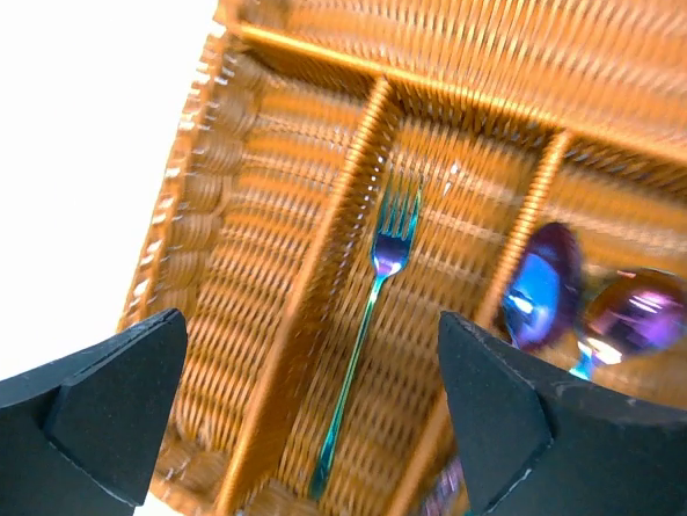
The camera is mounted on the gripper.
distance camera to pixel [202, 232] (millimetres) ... 287
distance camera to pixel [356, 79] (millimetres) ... 235
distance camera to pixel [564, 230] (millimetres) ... 240
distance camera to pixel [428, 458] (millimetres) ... 215
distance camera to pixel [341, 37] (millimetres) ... 273
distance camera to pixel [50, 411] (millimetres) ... 76
